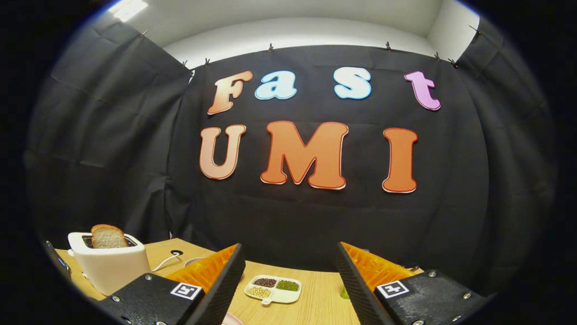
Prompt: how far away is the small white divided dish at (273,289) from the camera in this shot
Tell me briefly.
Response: Around 41.2 centimetres.

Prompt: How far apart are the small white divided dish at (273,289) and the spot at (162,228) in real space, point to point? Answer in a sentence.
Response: They're about 94.4 centimetres apart.

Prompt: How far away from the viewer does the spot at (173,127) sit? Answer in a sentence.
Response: The camera is 112.6 centimetres from the spot at (173,127).

